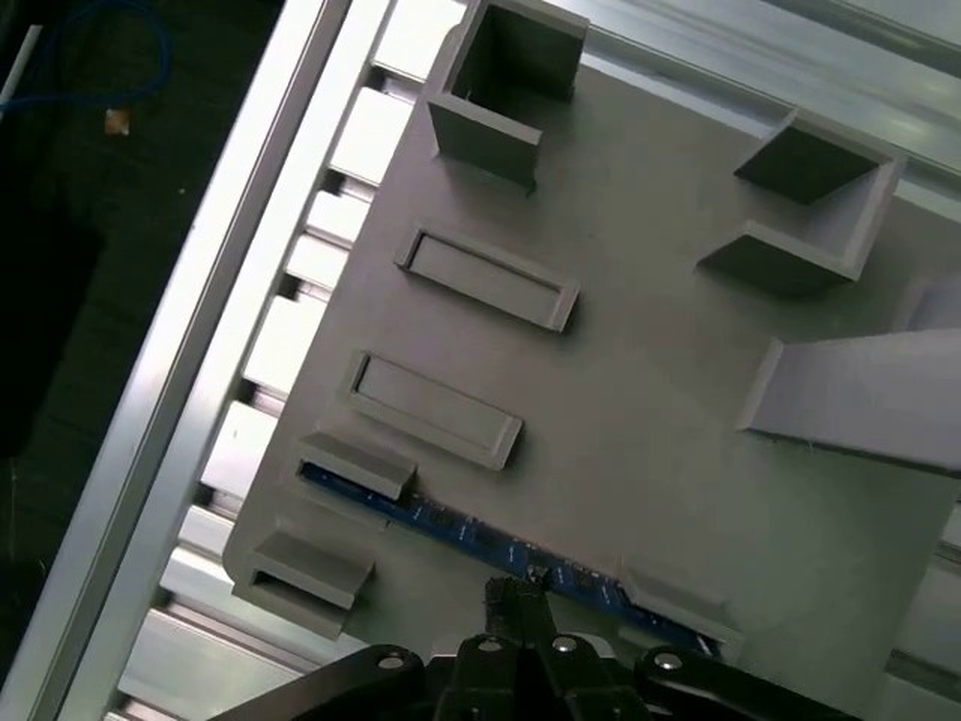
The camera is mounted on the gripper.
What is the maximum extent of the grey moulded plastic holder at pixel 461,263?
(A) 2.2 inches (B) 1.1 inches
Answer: A
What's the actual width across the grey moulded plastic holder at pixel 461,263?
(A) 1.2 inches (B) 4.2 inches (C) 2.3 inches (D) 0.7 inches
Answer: D
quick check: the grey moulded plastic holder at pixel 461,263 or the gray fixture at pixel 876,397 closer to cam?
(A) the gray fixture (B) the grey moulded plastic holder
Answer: A
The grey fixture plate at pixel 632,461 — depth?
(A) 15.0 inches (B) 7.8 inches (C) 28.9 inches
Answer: B
